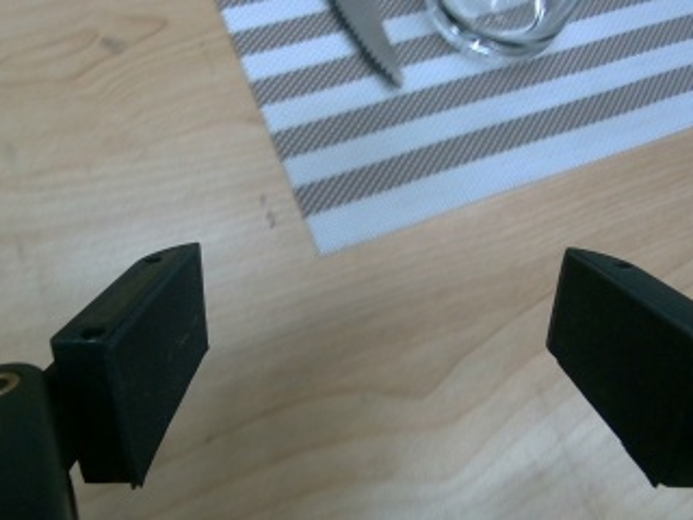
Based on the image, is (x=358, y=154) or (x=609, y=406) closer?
(x=609, y=406)

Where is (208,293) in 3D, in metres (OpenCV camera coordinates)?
(-0.044, 0.011, 0.150)

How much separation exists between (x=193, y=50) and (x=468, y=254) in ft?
0.41

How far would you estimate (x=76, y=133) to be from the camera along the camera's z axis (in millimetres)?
158

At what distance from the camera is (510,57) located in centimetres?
18.6

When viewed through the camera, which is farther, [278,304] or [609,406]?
[278,304]

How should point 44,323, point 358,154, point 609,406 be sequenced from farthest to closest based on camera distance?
point 358,154
point 44,323
point 609,406

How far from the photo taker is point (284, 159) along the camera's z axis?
164mm

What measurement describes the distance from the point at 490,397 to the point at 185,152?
0.13m

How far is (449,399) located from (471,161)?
3.33 inches

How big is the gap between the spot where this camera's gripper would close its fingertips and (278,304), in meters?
0.05

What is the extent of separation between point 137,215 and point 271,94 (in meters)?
0.07

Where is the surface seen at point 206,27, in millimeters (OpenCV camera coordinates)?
(-53, -89, 176)

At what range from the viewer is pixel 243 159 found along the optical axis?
163 mm

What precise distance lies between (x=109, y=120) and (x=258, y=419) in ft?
0.38

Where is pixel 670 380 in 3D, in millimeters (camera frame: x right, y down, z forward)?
(48, 18, 71)

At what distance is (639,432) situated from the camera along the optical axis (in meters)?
0.08

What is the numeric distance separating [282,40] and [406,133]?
60 millimetres

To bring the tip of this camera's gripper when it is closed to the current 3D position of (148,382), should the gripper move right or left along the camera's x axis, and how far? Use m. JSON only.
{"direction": "left", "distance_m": 0.039}

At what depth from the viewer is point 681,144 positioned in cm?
18.6

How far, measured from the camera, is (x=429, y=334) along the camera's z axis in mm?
154

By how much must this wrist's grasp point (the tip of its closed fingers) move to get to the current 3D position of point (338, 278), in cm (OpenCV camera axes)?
(-1.0, 0.0, 4.3)

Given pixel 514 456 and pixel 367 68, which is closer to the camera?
pixel 514 456

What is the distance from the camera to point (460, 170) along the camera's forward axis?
0.17 m

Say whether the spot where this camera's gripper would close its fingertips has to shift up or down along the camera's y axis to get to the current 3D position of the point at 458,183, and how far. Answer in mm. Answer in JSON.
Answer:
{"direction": "up", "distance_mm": 34}

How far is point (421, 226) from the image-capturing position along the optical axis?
16.4cm

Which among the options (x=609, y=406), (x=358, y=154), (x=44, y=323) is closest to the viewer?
(x=609, y=406)
